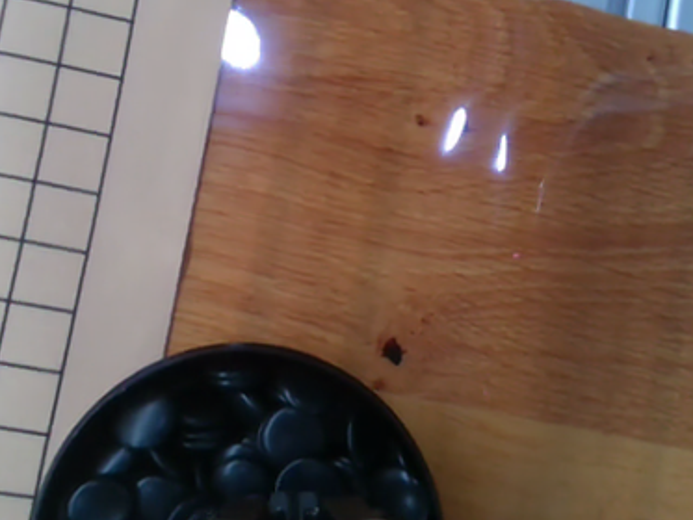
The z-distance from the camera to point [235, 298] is 0.317 m.
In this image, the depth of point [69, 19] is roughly 0.320 m.
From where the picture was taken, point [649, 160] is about 0.341 m away.
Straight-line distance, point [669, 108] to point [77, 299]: 0.244 m.
